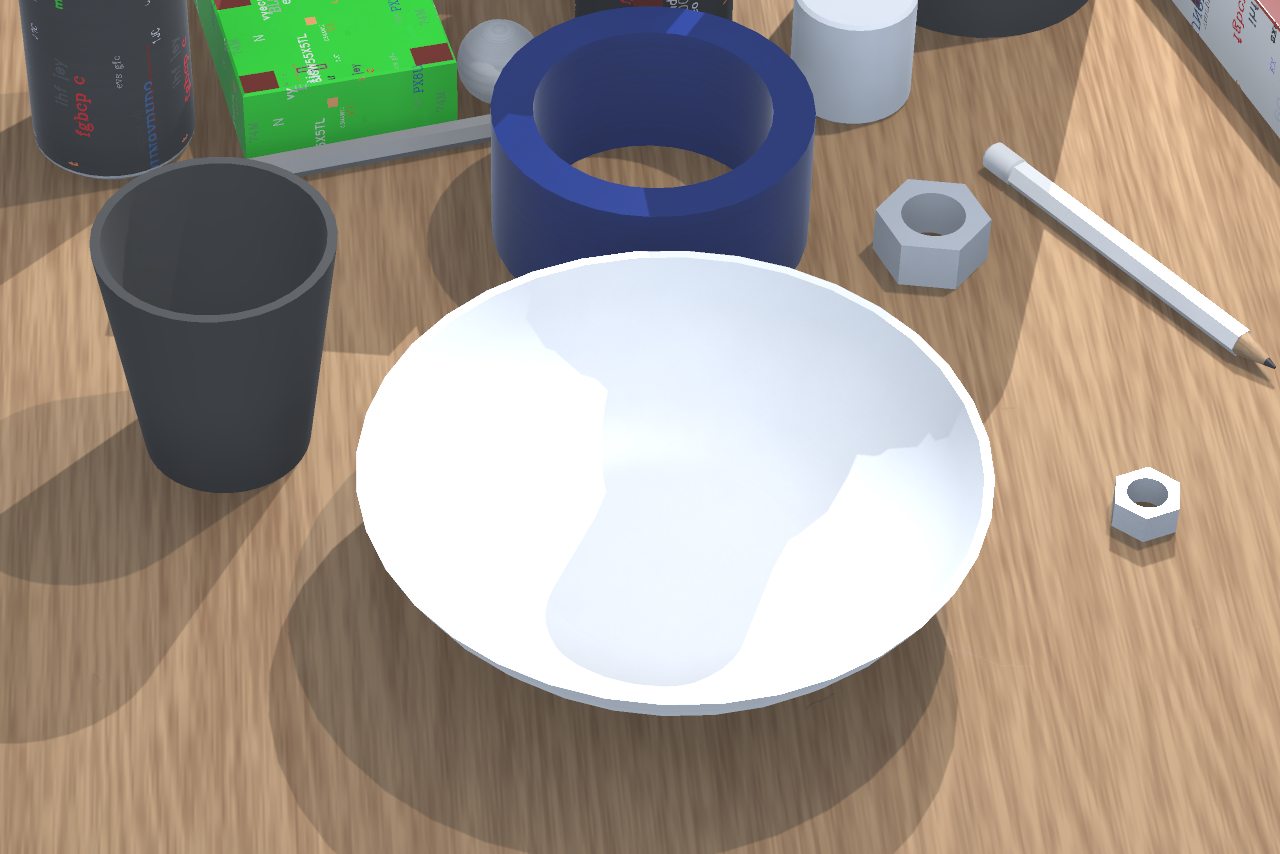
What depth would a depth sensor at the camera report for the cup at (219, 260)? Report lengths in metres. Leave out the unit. 1.22
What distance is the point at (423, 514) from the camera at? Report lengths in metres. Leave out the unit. 1.18
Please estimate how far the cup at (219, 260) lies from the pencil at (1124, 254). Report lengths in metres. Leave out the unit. 0.29
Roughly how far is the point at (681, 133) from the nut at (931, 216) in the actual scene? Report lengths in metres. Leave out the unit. 0.09
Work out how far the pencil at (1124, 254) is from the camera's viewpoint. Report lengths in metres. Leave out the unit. 1.29
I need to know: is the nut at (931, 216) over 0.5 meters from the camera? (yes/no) Yes
